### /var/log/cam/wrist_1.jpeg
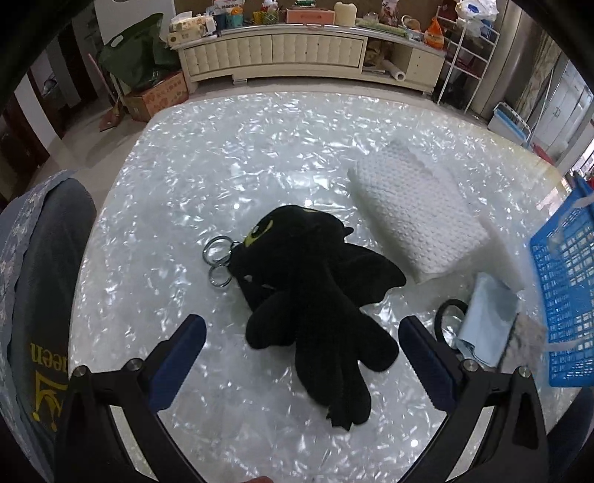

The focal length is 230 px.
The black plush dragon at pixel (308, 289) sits 0.124m from the camera.
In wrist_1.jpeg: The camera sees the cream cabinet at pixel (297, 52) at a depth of 0.973m.
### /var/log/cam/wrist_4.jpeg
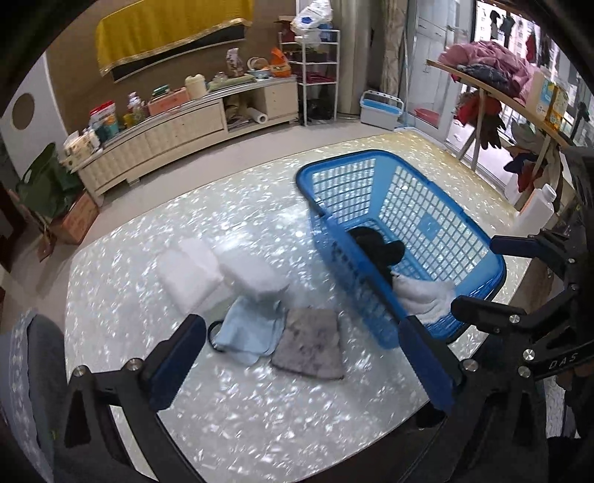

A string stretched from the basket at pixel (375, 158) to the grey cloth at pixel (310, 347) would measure 0.291m.
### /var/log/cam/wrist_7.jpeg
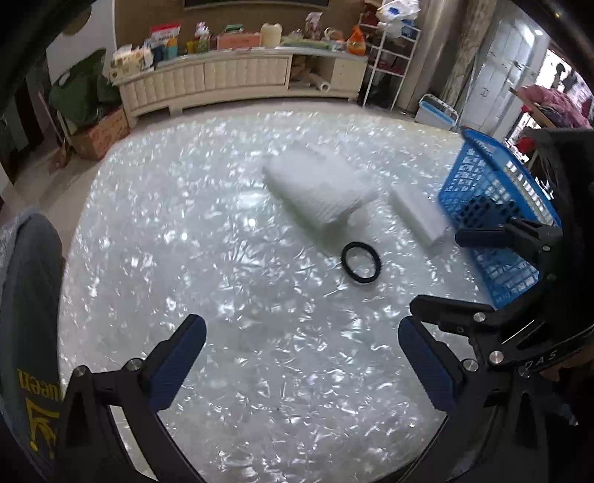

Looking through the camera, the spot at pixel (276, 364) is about 0.177m away.
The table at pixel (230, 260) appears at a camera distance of 0.223m.
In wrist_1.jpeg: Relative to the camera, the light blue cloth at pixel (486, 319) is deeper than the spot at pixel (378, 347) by 0.033m.
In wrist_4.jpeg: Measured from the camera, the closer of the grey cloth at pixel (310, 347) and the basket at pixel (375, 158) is the grey cloth.
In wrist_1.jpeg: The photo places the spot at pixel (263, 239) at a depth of 0.132m.
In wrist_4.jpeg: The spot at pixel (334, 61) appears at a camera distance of 1.305m.
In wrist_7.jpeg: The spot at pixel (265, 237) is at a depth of 0.242m.
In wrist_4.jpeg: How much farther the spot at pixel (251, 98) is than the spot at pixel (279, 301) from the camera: 1.216m.
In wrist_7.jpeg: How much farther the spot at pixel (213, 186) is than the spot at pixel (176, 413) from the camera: 0.137m.
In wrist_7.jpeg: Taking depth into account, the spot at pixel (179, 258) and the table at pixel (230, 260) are 0.057m apart.
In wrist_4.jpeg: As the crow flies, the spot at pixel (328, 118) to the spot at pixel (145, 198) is 1.541m.
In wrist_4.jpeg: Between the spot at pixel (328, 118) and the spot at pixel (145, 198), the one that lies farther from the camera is the spot at pixel (328, 118).
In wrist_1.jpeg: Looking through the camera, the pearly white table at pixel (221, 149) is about 0.237m away.
